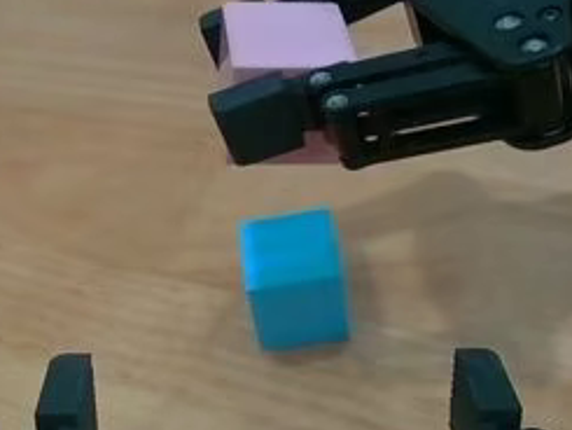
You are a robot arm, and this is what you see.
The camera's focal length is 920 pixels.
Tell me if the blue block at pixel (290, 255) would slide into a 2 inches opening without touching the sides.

Yes.

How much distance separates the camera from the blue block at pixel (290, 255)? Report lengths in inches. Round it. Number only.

11

